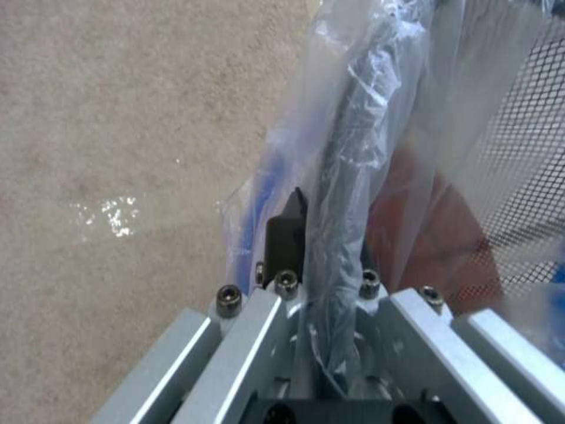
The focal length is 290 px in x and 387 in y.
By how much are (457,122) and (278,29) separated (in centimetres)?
42.4

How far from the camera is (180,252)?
1.277 ft

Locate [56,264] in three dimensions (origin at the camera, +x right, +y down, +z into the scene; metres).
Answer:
(-0.275, 0.050, 0.345)

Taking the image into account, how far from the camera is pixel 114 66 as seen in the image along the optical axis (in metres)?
0.42

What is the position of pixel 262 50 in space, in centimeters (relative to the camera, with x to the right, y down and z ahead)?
(-3.6, -21.0, 50.2)

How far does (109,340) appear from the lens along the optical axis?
345 mm

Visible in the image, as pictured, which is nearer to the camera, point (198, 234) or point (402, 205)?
point (402, 205)

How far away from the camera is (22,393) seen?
315 millimetres

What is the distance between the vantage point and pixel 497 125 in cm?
17.5

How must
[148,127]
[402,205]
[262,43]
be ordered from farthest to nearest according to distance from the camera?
[262,43], [148,127], [402,205]

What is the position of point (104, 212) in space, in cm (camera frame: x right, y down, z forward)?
(-23.3, 0.2, 37.2)

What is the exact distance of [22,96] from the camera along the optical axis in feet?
1.23

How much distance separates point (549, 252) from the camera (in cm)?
18.8

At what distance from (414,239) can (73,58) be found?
18.64 inches

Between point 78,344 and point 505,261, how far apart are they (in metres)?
0.43

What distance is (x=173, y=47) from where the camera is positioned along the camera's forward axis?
45.4 cm

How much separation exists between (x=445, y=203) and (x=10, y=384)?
17.97 inches

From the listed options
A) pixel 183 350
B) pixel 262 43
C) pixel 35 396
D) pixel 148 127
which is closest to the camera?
pixel 183 350

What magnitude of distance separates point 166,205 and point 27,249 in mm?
161

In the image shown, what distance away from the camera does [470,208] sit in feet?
0.68

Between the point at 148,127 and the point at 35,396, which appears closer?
the point at 35,396

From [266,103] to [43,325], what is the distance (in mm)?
375

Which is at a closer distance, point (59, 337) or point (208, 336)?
point (208, 336)
